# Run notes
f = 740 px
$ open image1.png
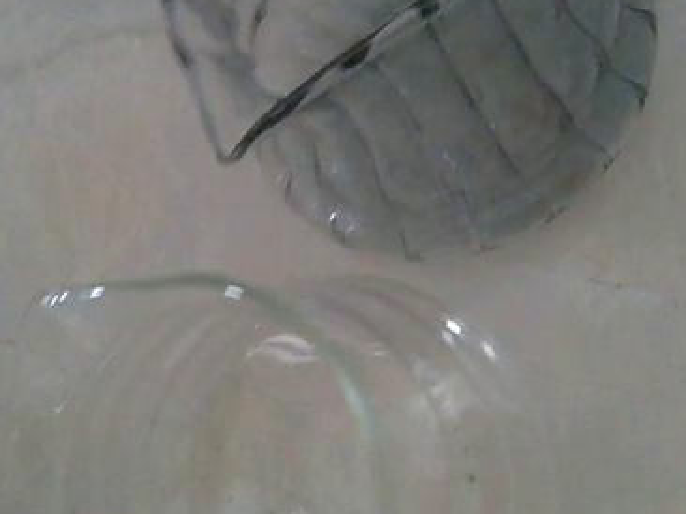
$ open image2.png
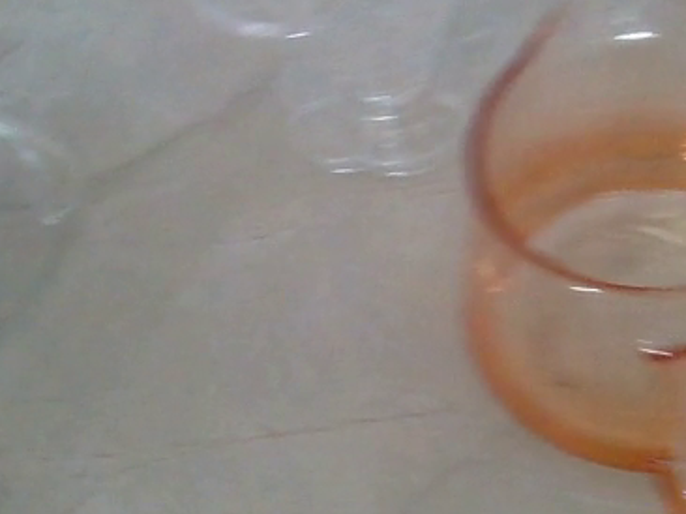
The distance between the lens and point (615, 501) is 20.0 cm.
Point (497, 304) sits 23.8 cm from the camera.
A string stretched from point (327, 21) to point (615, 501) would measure 23.6 cm.
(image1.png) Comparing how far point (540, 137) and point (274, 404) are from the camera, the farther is point (274, 404).
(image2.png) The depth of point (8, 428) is 28.1 cm.
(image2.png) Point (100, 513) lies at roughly 24.9 cm from the camera.
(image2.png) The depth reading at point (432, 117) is 28.7 cm.
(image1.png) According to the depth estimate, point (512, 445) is 18.8 cm from the camera.
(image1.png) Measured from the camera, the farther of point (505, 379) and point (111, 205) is point (111, 205).
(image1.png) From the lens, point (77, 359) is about 24.1 cm away.
